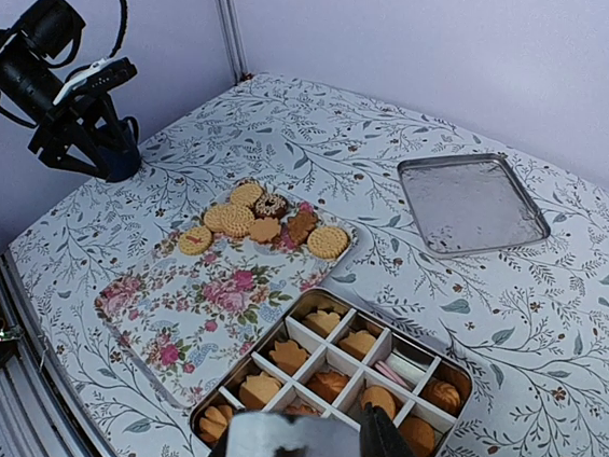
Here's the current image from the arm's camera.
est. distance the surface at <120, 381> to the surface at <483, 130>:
67.6 cm.
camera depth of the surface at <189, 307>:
40.5 cm.
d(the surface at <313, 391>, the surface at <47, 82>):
42.9 cm.
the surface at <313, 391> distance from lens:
30.8 cm.
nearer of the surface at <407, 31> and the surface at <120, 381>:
The surface at <120, 381>.
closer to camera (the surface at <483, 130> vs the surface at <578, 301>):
The surface at <578, 301>.
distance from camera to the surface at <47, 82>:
32.0 cm.
